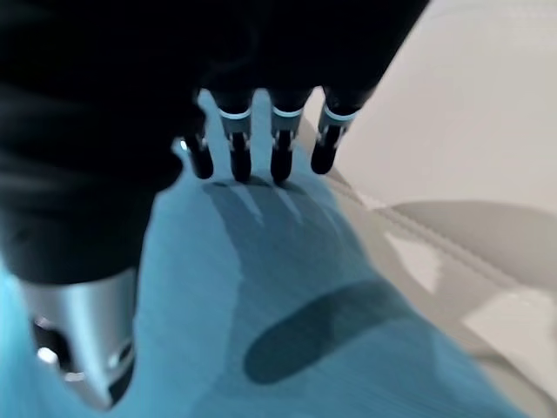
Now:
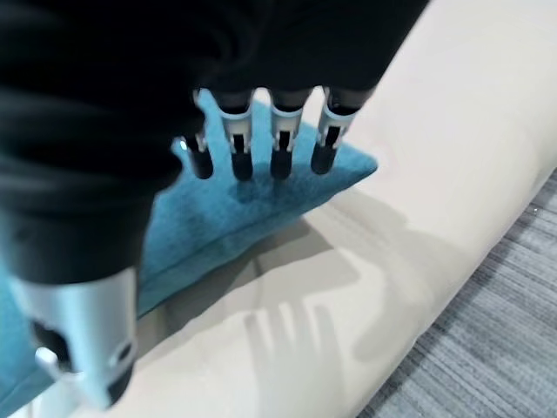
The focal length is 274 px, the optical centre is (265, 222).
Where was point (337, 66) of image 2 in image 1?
on the gripper
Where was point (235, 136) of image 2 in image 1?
on the gripper
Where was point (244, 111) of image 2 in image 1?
on the gripper
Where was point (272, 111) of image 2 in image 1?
on the gripper
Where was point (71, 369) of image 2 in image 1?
on the gripper
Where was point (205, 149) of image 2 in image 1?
on the gripper
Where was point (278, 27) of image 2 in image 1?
on the gripper
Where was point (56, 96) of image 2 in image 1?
on the gripper
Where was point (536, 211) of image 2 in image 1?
out of view
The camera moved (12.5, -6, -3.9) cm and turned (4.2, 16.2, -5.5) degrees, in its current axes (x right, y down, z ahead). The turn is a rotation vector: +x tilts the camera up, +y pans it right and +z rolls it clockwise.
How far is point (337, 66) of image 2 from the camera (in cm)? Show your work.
Match in image 1: it moves with the camera, so can't triangulate
Depth by eye ≈ 7.2 cm
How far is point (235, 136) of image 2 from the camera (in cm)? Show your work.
Match in image 1: it moves with the camera, so can't triangulate
Depth by eye ≈ 13.4 cm
